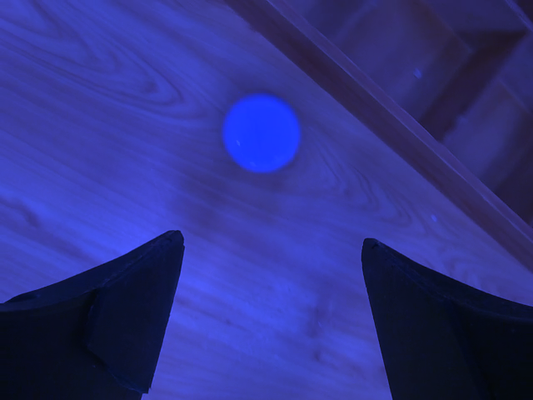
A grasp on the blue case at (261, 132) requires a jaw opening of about 4.8 centimetres.
